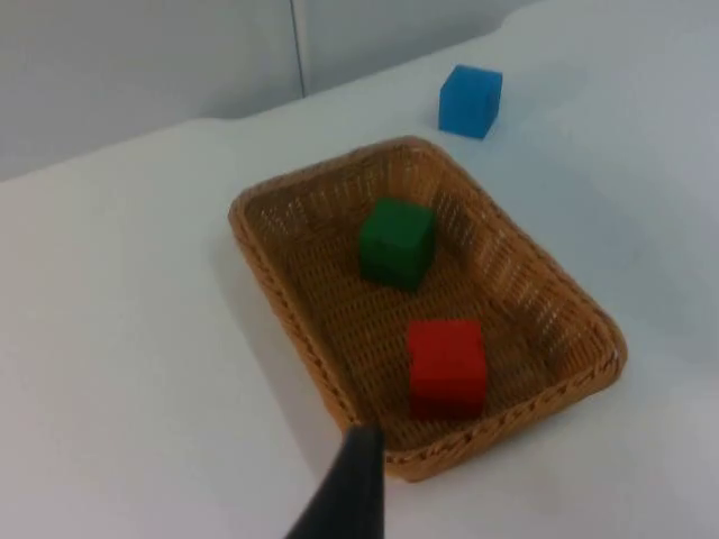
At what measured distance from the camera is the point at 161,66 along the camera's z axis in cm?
69.7

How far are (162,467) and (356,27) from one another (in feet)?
1.756

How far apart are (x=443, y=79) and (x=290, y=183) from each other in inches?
11.76

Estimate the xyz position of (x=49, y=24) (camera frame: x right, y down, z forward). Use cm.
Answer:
(-27.9, -22.9, 61.7)

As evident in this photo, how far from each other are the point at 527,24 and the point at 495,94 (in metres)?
0.221

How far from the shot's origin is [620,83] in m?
0.766

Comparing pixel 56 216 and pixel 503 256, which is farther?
pixel 56 216

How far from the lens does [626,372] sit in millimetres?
513

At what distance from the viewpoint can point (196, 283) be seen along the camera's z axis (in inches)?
23.26

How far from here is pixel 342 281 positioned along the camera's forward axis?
571mm

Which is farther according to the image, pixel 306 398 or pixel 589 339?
pixel 306 398

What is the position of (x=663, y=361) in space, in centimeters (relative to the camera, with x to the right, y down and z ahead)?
(22.3, 5.9, 51.8)

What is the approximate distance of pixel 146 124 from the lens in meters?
0.731

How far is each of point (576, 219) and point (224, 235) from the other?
0.320 m

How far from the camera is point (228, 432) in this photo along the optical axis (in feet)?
1.613

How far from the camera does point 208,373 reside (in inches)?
20.78

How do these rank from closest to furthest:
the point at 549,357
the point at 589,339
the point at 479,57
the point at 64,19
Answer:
1. the point at 589,339
2. the point at 549,357
3. the point at 64,19
4. the point at 479,57

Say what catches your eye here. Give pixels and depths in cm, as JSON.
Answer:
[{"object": "basket", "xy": [285, 297], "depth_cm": 49.3}]
